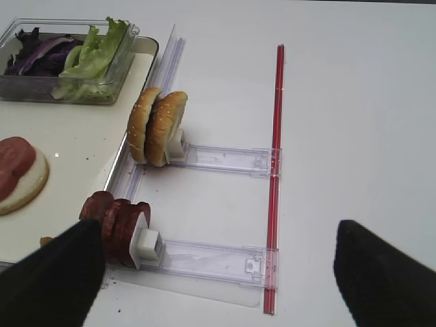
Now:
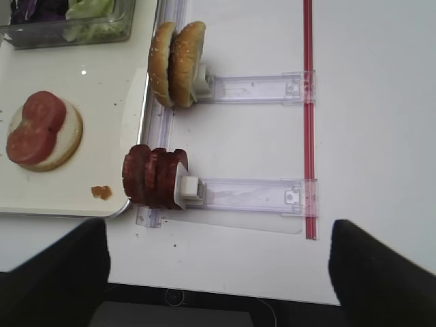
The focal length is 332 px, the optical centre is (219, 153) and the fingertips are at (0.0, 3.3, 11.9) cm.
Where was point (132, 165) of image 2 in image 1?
[92, 208]
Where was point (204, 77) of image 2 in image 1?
[179, 140]
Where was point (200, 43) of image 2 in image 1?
[181, 109]
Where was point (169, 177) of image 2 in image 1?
[128, 226]
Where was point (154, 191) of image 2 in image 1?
[109, 241]
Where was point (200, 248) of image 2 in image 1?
[147, 316]
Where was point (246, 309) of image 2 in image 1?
out of view
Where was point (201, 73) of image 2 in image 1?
[178, 136]
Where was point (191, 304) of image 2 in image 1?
out of view
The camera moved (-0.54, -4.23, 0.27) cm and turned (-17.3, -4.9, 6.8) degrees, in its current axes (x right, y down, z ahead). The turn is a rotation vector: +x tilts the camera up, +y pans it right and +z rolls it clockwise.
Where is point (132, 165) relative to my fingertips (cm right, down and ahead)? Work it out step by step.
Match in image 1: (92, 208)
Lens distortion: small
Corrected for the turn = (92, 208) rotated by (17.3, 4.9, -6.8) degrees = (126, 120)
Disparity in y = 120 - 165 = -45 px
Pixels from centre = 120 - 153 = -33 px
Depth = (focal length * move down - pixels from centre * move ahead) / disparity = (332 * (-4.23) - (-33) * 0.27) / (-45) = (-1404.36 - (-8.91)) / (-45) = -1395.45 / (-45) = 31.0 cm
Right of the camera = (x - centre x) * depth / focal length = (132 - 219) * 31.0 / 332 = -8.1 cm
Down from the camera = (y - centre y) * depth / focal length = (165 - 153) * 31.0 / 332 = 1.1 cm
Offset = (right, down, depth) - fingertips = (-8.1, 1.1, 31.0) - (0.0, 3.3, 11.9) = (-8.1, -2.2, 19.1) cm
Would the fingertips close on that exact spot? no
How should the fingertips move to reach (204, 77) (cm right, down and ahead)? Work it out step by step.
Match in image 1: (179, 140)
Lens distortion: small
Corrected for the turn = (179, 140) rotated by (17.3, 4.9, -6.8) degrees = (199, 39)
Disparity in y = 39 - 77 = -38 px
Pixels from centre = 39 - 153 = -114 px
Depth = (focal length * move down - pixels from centre * move ahead) / disparity = (332 * (-4.23) - (-114) * 0.27) / (-38) = (-1404.36 - (-30.78)) / (-38) = -1373.58 / (-38) = 36.1 cm
Right of the camera = (x - centre x) * depth / focal length = (204 - 219) * 36.1 / 332 = -1.6 cm
Down from the camera = (y - centre y) * depth / focal length = (77 - 153) * 36.1 / 332 = -8.3 cm
Offset = (right, down, depth) - fingertips = (-1.6, -8.3, 36.1) - (0.0, 3.3, 11.9) = (-1.6, -11.6, 24.2) cm
Would the fingertips close on that exact spot? no
